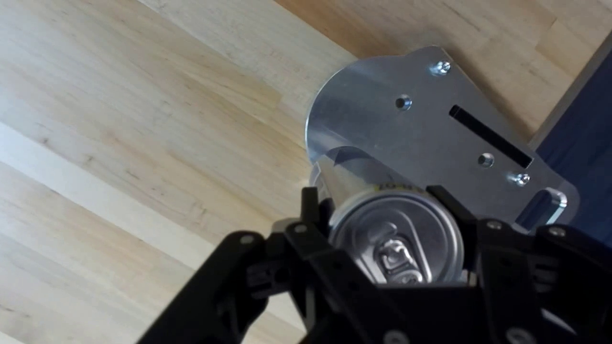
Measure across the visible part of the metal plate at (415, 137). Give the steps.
True size ≈ 22.6 cm
Edge pixels: (322, 87), (539, 156)
Size in pixels = sqrt((539 - 322)^2 + (156 - 87)^2) = 228 px
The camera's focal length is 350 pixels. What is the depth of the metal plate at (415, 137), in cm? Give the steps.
Distance from the camera = focal length * true size / size in pixels = 350 * 22.6 / 228 = 34.7 cm
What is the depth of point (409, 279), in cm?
12.9
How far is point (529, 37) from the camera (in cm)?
34.4
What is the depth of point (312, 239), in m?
0.118
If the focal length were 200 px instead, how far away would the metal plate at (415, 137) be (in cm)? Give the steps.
Distance from the camera = focal length * true size / size in pixels = 200 * 22.6 / 228 = 19.8 cm
